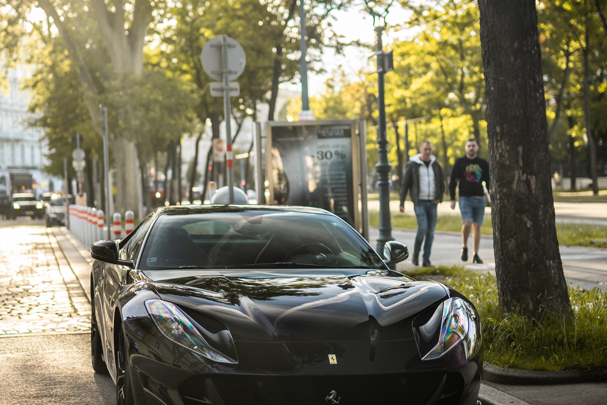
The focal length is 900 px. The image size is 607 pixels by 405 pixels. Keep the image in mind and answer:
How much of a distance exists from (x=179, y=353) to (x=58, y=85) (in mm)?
39552

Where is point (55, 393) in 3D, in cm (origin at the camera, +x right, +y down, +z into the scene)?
(-167, 129, 599)

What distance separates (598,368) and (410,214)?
31.4 meters

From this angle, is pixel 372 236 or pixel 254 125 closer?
pixel 254 125

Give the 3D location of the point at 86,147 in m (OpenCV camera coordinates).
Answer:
(-9.21, -2.32, 37.95)

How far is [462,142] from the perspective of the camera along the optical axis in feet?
238

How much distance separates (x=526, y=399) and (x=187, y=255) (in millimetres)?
2246

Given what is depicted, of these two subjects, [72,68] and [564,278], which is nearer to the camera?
[564,278]

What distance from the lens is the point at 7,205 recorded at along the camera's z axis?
58.4 m

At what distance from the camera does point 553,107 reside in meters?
62.6

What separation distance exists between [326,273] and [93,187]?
48.8m

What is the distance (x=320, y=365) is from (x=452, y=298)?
980 millimetres

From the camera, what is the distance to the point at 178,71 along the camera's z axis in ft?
141

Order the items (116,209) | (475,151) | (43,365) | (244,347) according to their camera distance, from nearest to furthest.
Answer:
1. (244,347)
2. (43,365)
3. (475,151)
4. (116,209)

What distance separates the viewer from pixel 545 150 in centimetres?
714

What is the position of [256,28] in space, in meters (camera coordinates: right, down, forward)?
(-1.82, -6.67, 34.77)

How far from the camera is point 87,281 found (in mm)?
13670

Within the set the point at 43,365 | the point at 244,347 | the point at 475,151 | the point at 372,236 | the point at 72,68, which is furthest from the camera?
the point at 72,68

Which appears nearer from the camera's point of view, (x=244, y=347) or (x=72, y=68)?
(x=244, y=347)

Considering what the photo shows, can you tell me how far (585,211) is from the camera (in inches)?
1257

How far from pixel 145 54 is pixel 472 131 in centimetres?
2638

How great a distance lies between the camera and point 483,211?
46.1ft

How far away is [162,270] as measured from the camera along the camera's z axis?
17.3ft
